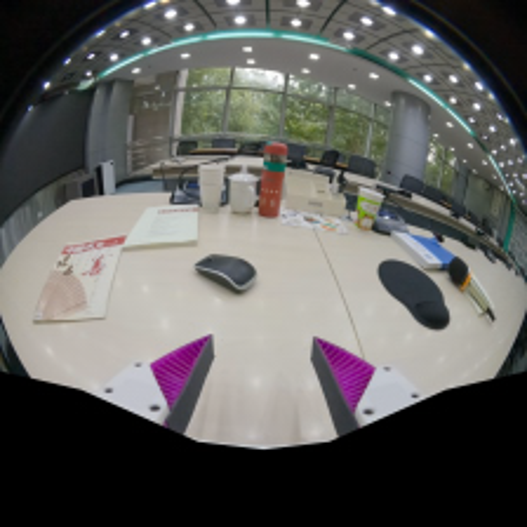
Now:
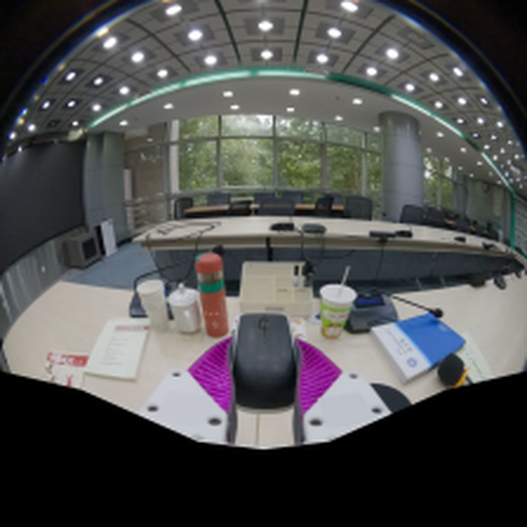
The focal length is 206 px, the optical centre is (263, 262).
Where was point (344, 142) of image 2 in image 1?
[352, 109]
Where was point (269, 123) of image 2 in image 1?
[277, 81]
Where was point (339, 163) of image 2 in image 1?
[343, 128]
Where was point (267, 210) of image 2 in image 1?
hidden
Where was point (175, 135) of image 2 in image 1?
[183, 83]
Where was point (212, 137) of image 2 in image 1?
[222, 86]
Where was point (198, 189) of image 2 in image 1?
[201, 134]
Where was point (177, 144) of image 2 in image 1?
[185, 91]
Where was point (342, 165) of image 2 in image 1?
[345, 131]
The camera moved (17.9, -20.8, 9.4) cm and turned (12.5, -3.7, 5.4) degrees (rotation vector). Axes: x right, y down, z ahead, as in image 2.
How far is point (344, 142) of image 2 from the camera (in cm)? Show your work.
Same point in image 1: (352, 109)
Lens distortion: too large to triangulate
Depth by eye ≈ 465.3 cm
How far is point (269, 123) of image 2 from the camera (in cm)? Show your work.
Same point in image 1: (277, 81)
Lens distortion: too large to triangulate
Depth by eye ≈ 438.9 cm
